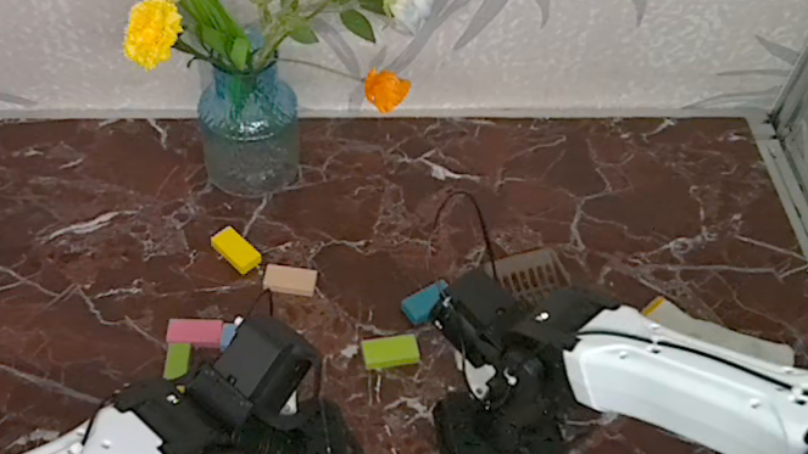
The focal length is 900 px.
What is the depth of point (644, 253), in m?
1.09
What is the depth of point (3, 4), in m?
1.13
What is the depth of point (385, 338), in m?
1.01
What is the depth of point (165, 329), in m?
1.01
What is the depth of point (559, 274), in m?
1.05
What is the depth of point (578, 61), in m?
1.22
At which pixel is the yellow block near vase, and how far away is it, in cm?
(230, 244), 109.2 cm
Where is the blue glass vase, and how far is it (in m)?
(249, 122), 1.059 m
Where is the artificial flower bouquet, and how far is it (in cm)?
(173, 18), 92.4 cm
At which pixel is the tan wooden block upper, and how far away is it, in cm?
(283, 280), 105.9 cm
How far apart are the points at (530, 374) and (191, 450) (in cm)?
24.5
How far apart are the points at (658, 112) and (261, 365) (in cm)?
83.8
